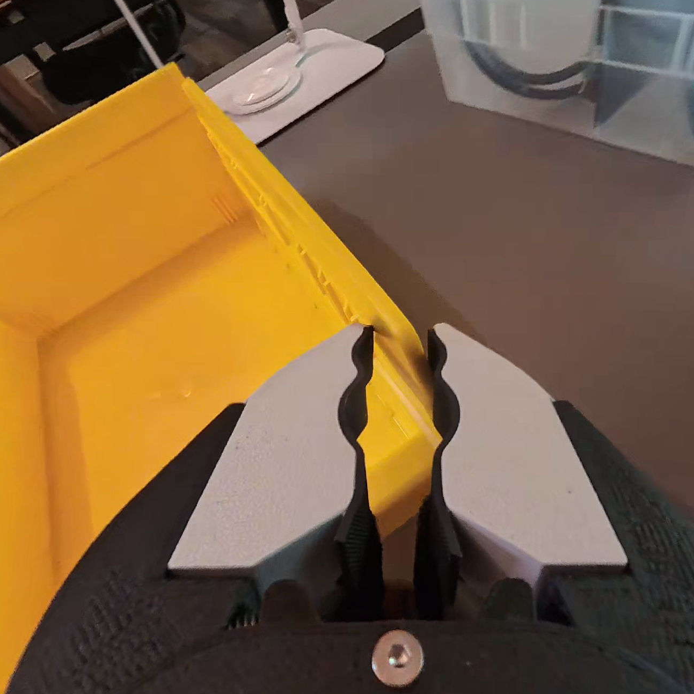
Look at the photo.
Where along the depth axis is the grey-brown table at x=612, y=348, counting from the camera?
Answer: About 191 mm
I want the one farther from the camera, the empty yellow bin at x=110, y=292 or the spot at x=79, y=170.
Answer: The empty yellow bin at x=110, y=292
What's the depth of the spot at x=172, y=315 in this frame?
Answer: About 321 mm
Please compare the spot at x=17, y=543 and the spot at x=19, y=185 and say which is nearer to the camera.
Answer: The spot at x=17, y=543
How far away does the spot at x=219, y=81 sit from the point where this was shot?
Answer: About 530 mm
For this image, determine the depth of the spot at x=535, y=137.
Answer: About 293 mm
